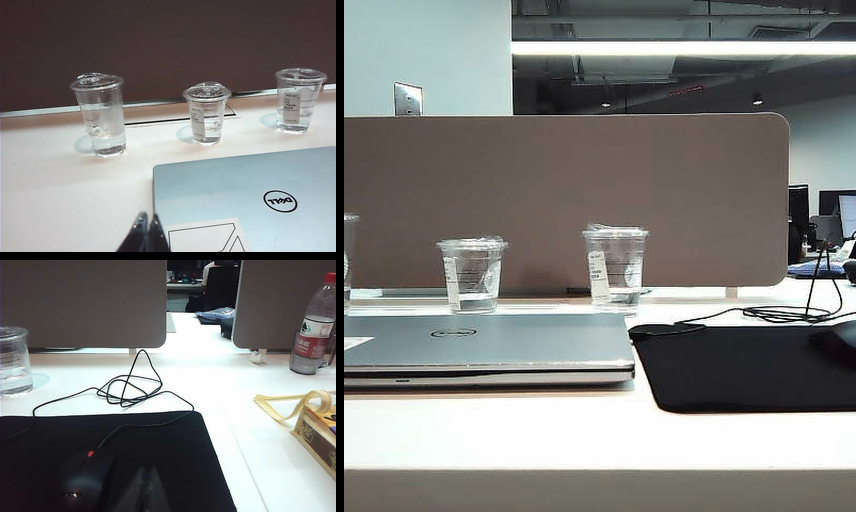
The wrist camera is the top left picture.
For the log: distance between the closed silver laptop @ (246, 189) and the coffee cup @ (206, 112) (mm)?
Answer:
169 mm
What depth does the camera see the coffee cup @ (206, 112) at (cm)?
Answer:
Approximately 45.4 cm.
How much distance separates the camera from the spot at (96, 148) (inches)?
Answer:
About 18.7 in from the camera.
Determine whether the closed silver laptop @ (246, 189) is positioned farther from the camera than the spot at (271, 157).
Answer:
no
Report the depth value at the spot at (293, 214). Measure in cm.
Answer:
Roughly 29.4 cm from the viewpoint.
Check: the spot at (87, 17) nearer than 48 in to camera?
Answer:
yes
